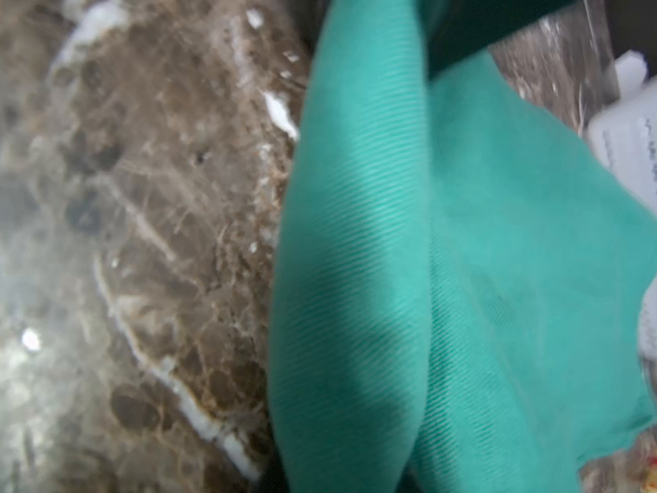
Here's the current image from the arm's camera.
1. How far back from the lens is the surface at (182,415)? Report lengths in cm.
8.8
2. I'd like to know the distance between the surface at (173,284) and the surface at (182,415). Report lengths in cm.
3.9
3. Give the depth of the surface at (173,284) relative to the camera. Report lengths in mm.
90
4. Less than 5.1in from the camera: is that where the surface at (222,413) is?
Yes.
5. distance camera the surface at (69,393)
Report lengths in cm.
7.6
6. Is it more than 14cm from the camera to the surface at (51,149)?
No.
